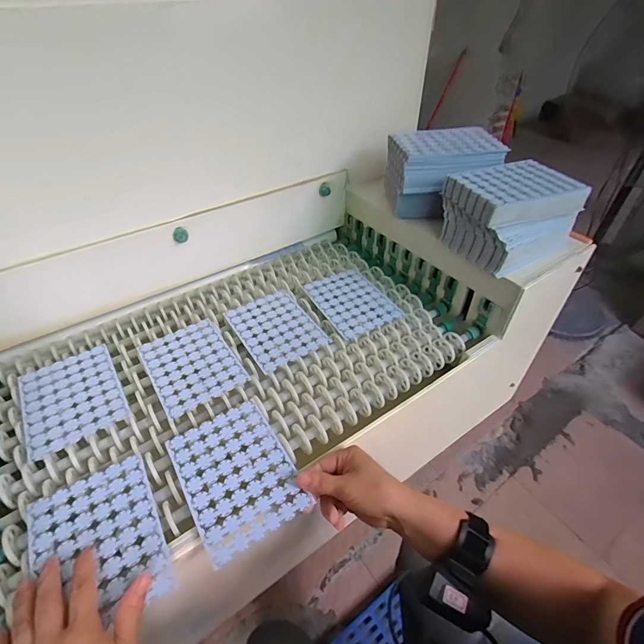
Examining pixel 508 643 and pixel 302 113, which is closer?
pixel 508 643

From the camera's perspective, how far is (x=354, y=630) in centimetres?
103.0

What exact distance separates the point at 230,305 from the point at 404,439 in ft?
1.705

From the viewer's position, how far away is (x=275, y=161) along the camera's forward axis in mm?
720

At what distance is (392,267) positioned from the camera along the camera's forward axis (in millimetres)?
744

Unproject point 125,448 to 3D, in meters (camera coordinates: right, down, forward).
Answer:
(-0.248, 0.159, 0.468)

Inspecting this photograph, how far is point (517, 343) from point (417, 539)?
0.515 meters

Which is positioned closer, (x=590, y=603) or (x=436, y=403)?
(x=590, y=603)

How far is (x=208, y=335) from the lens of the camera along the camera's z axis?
586 millimetres

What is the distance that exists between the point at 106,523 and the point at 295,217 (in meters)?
0.571

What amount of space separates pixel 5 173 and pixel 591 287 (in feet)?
8.257

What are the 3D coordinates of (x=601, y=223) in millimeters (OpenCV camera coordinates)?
(1414, -500, 1880)

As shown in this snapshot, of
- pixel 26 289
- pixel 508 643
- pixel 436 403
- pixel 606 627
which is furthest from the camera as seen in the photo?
pixel 436 403

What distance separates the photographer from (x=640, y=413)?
4.963ft

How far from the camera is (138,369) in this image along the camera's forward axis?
563 mm

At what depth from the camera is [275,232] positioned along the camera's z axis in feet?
2.422

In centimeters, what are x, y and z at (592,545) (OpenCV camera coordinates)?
(85.7, 70.8, 117.9)

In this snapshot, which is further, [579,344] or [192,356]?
[579,344]

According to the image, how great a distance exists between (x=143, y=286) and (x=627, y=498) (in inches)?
65.04

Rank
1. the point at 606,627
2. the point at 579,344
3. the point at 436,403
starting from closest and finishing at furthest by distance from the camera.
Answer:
1. the point at 606,627
2. the point at 436,403
3. the point at 579,344

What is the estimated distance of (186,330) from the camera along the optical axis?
60.0 cm

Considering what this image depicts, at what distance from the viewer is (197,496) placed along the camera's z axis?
15.86 inches

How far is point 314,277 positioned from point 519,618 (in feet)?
1.836
